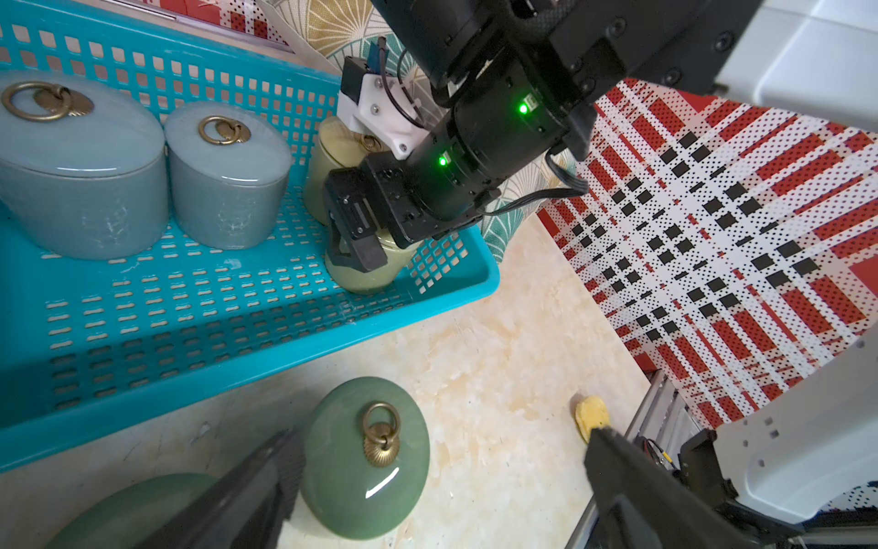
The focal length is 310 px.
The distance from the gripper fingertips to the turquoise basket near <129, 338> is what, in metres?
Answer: The fingertips are 0.246 m from the turquoise basket near <129, 338>.
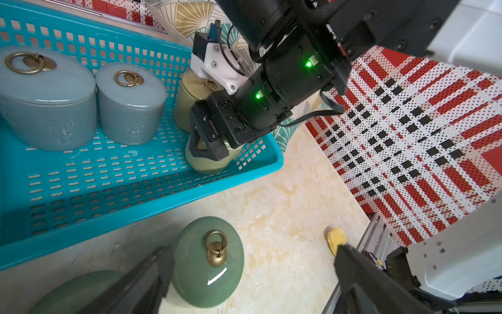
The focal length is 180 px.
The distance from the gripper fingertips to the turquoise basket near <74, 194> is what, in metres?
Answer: The fingertips are 0.250 m from the turquoise basket near <74, 194>.
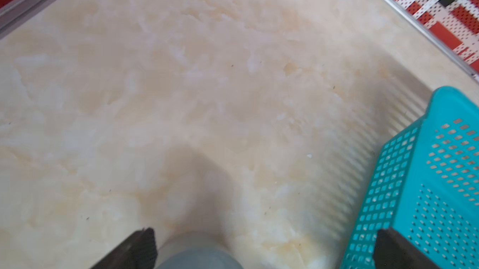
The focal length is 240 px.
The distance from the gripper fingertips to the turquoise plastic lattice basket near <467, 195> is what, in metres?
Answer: The fingertips are 0.376 m from the turquoise plastic lattice basket near <467, 195>.
